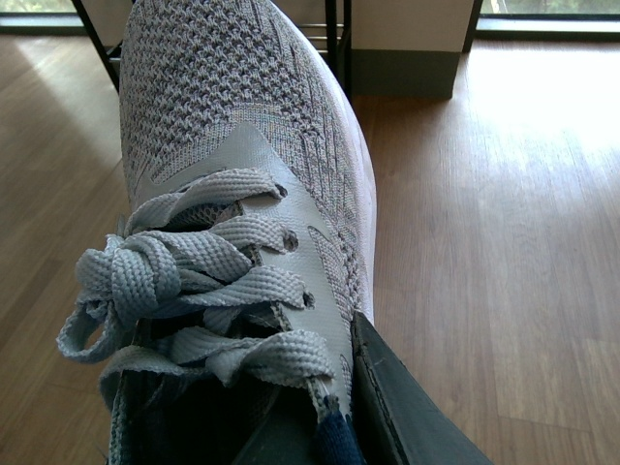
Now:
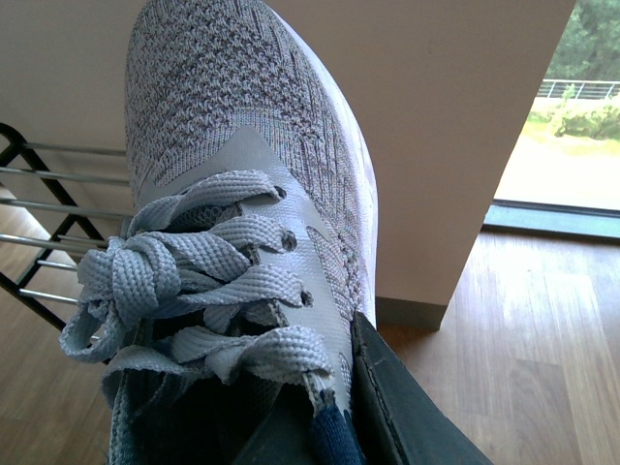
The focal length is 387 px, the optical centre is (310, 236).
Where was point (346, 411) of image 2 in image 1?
on the gripper
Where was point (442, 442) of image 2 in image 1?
on the gripper
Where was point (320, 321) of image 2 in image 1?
moved
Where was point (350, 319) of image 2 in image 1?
on the gripper
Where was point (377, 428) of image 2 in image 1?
on the gripper
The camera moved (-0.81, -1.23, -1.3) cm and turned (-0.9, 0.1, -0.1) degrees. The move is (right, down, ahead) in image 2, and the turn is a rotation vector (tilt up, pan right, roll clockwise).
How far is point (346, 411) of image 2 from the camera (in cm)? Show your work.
In image 1: it moves with the camera, so can't triangulate
Depth by eye ~ 6.7 cm
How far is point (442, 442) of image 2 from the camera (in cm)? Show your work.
In image 1: it moves with the camera, so can't triangulate
Depth by eye ~ 5.9 cm
